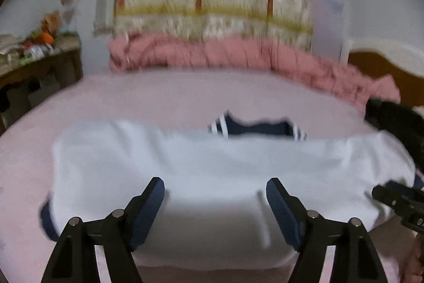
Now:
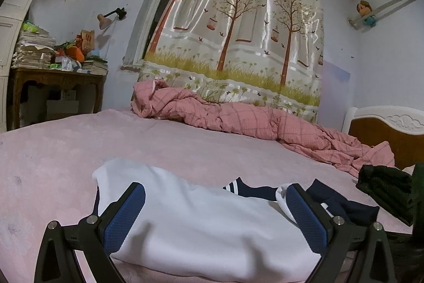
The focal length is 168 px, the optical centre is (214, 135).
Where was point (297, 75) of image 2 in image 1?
[285, 3]
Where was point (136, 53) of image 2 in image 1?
[106, 14]
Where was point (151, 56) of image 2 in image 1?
[122, 11]
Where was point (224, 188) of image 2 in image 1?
[210, 127]
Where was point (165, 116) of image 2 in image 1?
[145, 64]
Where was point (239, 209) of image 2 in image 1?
[227, 156]
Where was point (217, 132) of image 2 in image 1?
[203, 68]
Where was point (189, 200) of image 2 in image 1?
[160, 155]
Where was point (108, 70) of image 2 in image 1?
[81, 40]
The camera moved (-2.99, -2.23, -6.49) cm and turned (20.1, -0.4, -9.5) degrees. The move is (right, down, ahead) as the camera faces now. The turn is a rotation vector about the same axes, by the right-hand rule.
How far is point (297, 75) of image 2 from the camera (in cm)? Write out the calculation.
Match in image 1: (285, 3)
Lens distortion: too large to triangulate
Depth by eye ≈ 117.1 cm
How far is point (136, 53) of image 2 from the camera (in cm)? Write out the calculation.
Match in image 1: (106, 14)
Lens distortion: too large to triangulate
Depth by eye ≈ 131.6 cm
